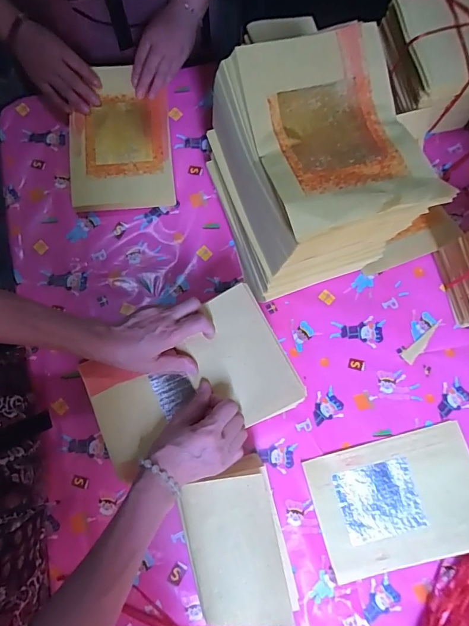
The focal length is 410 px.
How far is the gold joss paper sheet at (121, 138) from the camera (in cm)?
63.8
